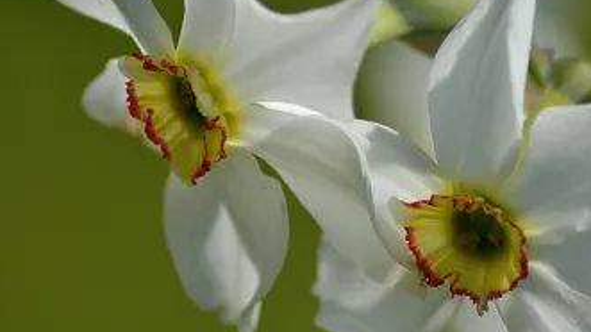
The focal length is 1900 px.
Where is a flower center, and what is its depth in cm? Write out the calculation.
Location: (465, 247)
Edge pixels: (399, 204), (520, 281)
Apparent size = sqrt((520 - 399)**2 + (281 - 204)**2) = 143 px
True size ~ 1.5 cm
Depth = focal length * true size / apparent size = 1900 * 1.5 / 143 = 19.9 cm
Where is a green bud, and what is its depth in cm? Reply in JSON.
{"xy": [427, 4], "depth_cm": 21.1}
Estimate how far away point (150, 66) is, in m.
0.205
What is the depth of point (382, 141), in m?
0.192
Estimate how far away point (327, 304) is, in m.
0.201
